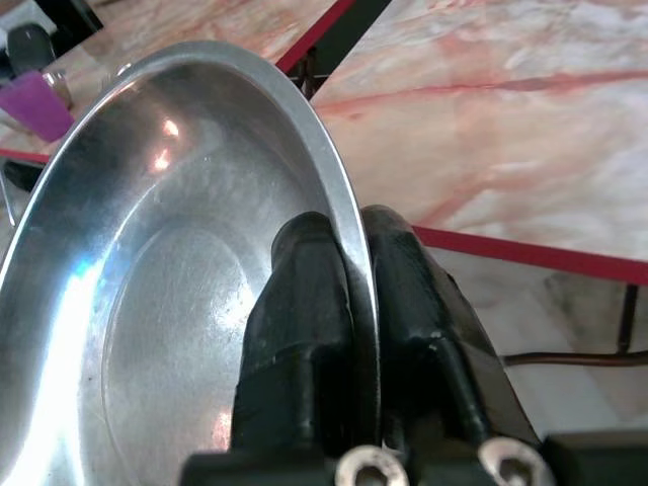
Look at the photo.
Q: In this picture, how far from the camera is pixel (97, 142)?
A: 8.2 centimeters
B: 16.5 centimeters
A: B
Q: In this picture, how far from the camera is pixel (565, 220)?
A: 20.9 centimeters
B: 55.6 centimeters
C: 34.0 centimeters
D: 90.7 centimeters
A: A
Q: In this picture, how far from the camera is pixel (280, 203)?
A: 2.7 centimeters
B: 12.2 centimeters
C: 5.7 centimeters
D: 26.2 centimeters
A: B
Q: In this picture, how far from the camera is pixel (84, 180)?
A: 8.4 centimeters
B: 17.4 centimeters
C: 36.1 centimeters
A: B
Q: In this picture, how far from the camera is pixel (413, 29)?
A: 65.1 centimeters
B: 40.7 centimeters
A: B
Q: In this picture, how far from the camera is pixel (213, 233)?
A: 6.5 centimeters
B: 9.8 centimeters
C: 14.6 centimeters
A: C
